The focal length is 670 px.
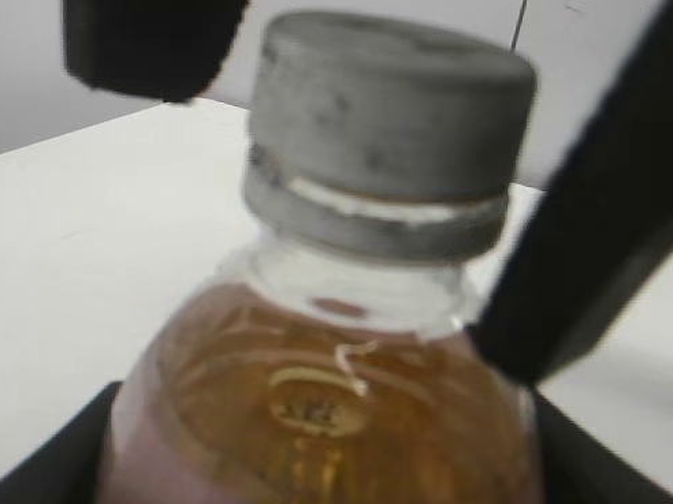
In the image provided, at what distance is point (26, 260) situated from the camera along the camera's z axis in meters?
0.413

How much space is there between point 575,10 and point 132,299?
0.451m

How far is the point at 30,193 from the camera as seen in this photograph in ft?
1.616

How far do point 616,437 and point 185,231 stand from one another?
0.994ft

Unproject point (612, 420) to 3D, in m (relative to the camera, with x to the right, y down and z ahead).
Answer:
(0.144, 0.088, 0.367)

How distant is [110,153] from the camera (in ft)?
1.922

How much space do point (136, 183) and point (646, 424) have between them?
39.7 cm

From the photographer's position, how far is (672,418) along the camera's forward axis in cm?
37.7

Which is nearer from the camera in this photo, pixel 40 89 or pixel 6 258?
pixel 6 258

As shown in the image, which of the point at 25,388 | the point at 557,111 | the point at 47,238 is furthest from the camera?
the point at 557,111

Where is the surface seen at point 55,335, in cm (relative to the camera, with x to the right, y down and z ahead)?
(-15.0, 4.5, 35.5)

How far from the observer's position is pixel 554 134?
644 millimetres

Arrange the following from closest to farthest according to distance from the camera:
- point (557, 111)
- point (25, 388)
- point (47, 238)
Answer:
point (25, 388) < point (47, 238) < point (557, 111)

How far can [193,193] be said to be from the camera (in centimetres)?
54.6

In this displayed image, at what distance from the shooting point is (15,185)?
0.501 meters

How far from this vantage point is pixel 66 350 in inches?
13.62

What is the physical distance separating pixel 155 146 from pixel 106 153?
51 mm

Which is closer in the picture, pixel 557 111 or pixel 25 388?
pixel 25 388

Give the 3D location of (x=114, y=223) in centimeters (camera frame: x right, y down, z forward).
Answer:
(-16.0, -2.1, 47.6)

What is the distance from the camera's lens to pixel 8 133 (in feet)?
2.235

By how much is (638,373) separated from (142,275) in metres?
0.304

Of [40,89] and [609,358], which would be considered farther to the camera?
[40,89]

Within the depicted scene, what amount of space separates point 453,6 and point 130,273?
0.408m
